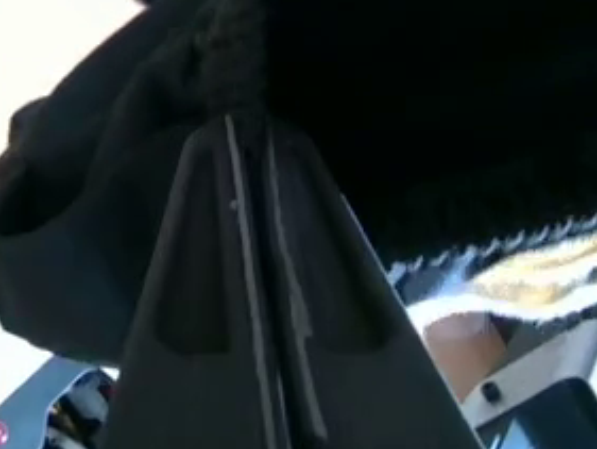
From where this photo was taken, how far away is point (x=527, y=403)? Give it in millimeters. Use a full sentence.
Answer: From the lens, point (x=527, y=403) is about 423 mm away.
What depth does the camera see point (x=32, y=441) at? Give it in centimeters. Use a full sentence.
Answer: The camera is separated from point (x=32, y=441) by 80.7 cm.
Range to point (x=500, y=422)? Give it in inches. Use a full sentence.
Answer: In this image, the depth of point (x=500, y=422) is roughly 16.7 in.
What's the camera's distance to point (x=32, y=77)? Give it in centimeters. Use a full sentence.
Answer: The camera is separated from point (x=32, y=77) by 113.7 cm.
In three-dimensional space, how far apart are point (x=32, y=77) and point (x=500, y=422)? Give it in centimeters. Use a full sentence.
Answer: The actual distance between point (x=32, y=77) and point (x=500, y=422) is close to 98.4 cm.
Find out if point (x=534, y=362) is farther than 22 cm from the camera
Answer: Yes.
